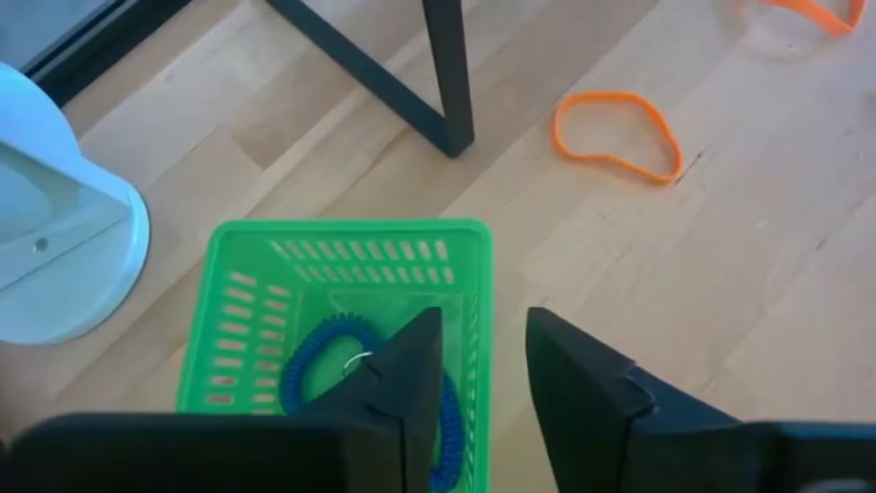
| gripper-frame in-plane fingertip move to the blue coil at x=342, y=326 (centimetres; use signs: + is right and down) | [-5.8, 5.0] |
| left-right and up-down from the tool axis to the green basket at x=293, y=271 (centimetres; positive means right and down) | [-8.0, 2.5] |
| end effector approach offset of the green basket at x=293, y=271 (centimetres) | 9.5 |
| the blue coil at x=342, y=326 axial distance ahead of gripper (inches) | 3.5 |
